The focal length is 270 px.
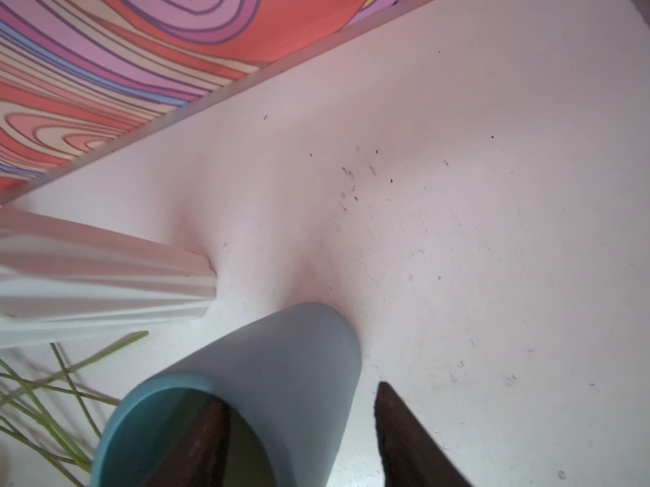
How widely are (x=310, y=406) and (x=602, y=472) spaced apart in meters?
0.286

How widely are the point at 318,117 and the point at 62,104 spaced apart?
1.147ft

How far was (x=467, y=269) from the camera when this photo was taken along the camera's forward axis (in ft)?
0.925

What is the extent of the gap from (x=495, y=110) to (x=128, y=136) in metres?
0.497

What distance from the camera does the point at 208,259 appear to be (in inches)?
13.02

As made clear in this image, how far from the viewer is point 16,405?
0.347 m

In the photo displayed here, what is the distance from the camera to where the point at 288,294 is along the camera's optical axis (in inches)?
12.13

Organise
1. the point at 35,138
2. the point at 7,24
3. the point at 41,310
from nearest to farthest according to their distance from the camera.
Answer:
1. the point at 41,310
2. the point at 7,24
3. the point at 35,138

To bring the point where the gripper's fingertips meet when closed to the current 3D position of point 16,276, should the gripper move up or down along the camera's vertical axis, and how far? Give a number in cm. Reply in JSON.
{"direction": "up", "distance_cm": 3.3}

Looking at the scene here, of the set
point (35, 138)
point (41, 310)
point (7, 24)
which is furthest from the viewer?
point (35, 138)

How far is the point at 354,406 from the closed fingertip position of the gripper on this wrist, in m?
0.214

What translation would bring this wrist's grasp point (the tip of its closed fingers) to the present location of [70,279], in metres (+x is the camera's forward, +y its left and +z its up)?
(0.066, 0.155, 0.029)

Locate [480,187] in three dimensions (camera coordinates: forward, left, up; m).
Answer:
(0.291, -0.155, 0.053)

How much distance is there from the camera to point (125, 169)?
37.9 centimetres

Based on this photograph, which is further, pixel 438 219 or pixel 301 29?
pixel 301 29

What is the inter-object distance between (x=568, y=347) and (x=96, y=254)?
1.277 ft

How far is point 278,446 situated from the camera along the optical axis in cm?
8.0

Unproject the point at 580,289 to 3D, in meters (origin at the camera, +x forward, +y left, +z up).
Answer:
(0.264, -0.225, -0.039)

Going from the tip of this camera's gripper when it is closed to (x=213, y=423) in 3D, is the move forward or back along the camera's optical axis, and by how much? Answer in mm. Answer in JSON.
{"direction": "back", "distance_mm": 25}

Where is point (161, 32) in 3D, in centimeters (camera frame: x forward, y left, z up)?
(30.5, 19.4, 23.2)

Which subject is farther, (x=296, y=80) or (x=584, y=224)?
(x=296, y=80)

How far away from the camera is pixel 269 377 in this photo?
3.86 inches

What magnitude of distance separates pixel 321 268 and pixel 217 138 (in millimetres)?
217

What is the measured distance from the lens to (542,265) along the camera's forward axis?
272 mm

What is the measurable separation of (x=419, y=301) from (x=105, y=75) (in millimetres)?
457

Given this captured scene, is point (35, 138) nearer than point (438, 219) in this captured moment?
No

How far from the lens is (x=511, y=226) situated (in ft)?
0.923
